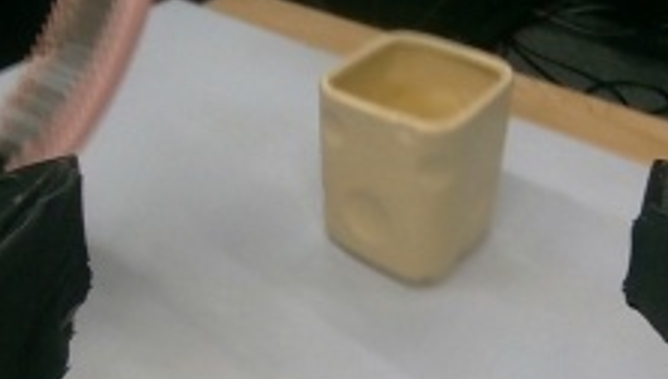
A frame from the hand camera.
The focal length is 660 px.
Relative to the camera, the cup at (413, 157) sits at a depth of 31 cm.
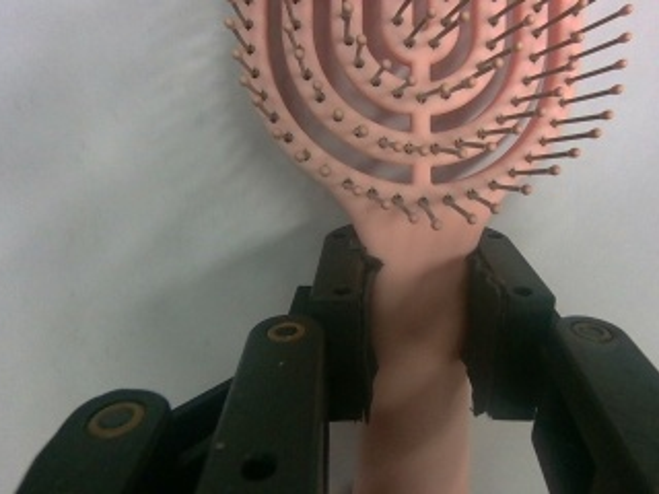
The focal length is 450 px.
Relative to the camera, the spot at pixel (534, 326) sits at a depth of 7 cm.
